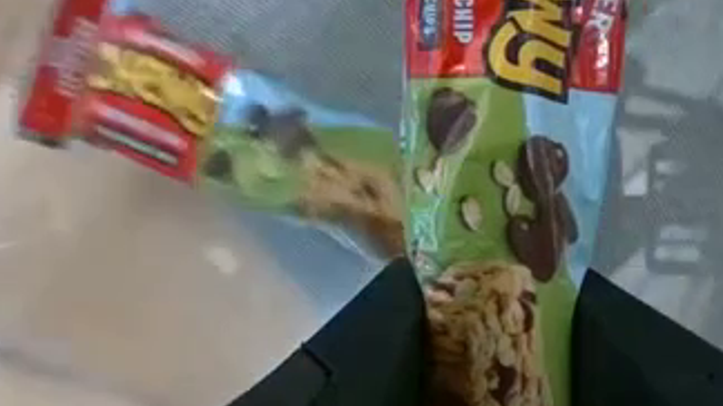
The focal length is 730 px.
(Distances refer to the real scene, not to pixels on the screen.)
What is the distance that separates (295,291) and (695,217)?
10.5 centimetres

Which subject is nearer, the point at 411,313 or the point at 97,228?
the point at 411,313

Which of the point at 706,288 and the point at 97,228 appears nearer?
the point at 706,288

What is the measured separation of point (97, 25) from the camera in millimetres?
188

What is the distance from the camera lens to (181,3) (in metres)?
0.192

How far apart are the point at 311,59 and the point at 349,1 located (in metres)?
0.018

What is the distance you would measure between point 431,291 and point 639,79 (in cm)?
10.9

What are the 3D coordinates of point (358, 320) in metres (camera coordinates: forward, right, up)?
(0.084, 0.000, -0.013)

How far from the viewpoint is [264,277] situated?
200 mm

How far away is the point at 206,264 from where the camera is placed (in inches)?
8.01

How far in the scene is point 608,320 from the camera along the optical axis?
0.271 feet

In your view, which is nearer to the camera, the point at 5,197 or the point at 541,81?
the point at 541,81

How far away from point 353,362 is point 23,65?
17.1cm

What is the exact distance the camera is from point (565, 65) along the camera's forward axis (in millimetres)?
88

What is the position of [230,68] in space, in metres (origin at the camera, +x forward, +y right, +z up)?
(0.187, -0.033, 0.034)

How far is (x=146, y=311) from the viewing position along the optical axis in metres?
0.209

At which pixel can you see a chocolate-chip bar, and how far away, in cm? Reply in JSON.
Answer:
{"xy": [509, 101], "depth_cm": 8.8}

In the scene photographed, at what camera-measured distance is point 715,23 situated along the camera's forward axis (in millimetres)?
165
